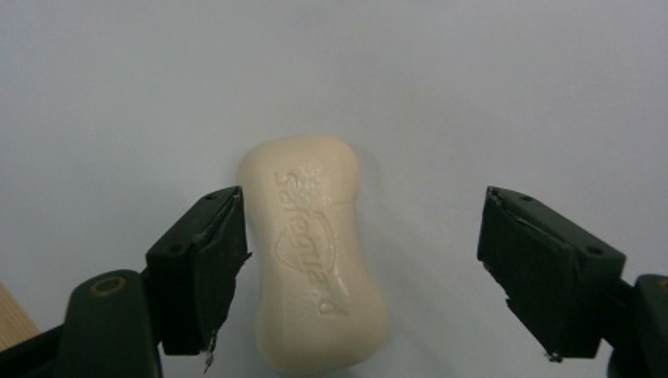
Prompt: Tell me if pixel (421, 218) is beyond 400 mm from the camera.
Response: No.

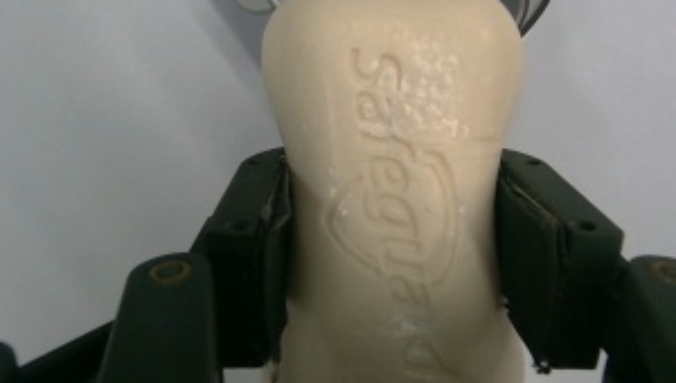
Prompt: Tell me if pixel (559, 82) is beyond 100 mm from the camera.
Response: Yes.

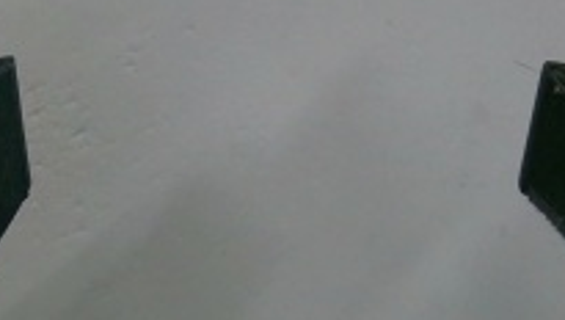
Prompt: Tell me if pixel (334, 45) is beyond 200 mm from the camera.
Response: No.

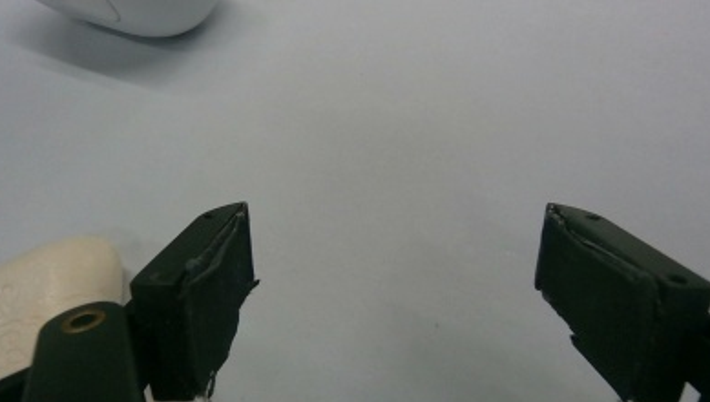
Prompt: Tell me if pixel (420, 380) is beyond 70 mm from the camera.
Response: Yes.

